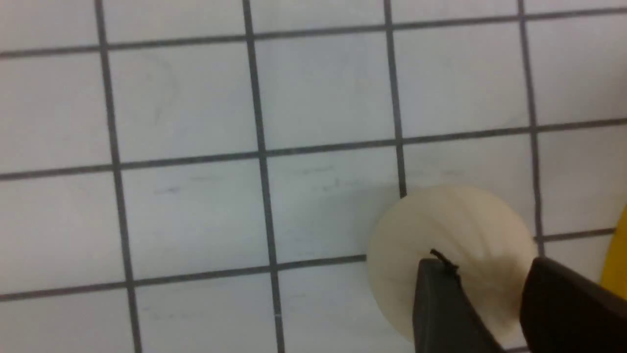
<question>What's the depth to pixel (259, 324)?</question>
<answer>Around 6.0 inches.</answer>
<question>what is distance of pixel (203, 201) to the camera</question>
<answer>The depth is 5.9 inches.</answer>
<question>Depth to pixel (494, 58), please.</question>
<answer>I'd say 6.2 inches.</answer>
